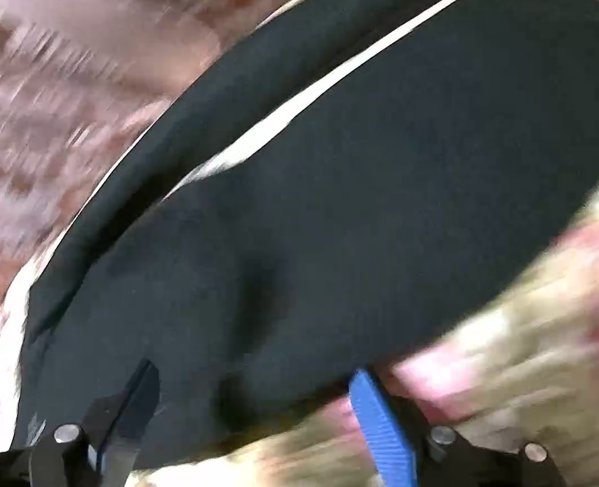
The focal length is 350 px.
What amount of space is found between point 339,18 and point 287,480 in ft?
1.041

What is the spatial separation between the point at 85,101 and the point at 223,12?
0.242 metres

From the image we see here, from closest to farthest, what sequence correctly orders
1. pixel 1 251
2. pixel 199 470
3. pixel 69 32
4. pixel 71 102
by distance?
1. pixel 199 470
2. pixel 69 32
3. pixel 71 102
4. pixel 1 251

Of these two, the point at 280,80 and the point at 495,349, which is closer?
the point at 495,349

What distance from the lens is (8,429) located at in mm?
415

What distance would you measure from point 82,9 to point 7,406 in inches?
29.21

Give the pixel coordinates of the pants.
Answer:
(365, 219)

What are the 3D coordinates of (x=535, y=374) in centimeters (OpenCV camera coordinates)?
(8.6, 4.2, 9.5)

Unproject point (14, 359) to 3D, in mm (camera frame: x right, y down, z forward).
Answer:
(-614, 239, 528)

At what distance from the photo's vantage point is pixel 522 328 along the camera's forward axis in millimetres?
106

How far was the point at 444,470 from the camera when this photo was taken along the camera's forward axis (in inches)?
2.31

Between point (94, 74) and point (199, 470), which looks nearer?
point (199, 470)

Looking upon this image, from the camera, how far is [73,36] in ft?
1.052

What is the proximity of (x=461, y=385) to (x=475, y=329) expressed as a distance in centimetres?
2.2

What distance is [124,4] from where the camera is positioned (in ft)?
0.991

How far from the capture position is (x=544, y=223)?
0.347 ft

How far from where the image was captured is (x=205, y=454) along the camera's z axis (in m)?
0.153

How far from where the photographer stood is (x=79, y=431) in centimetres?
6.1
